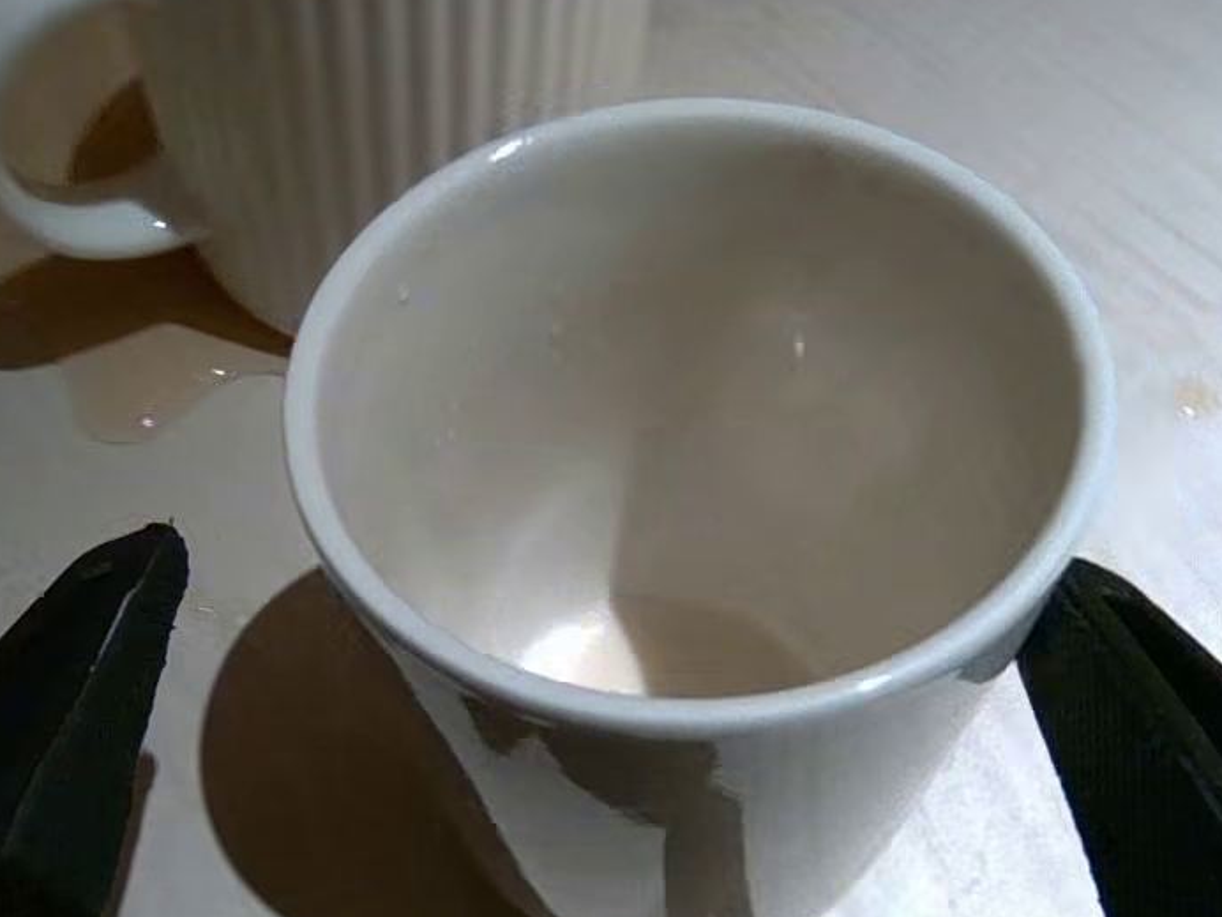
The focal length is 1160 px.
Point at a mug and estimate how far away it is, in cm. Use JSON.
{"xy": [703, 405], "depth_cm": 16.5}
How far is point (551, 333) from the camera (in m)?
0.154
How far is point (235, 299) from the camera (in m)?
0.239
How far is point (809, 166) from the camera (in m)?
0.134
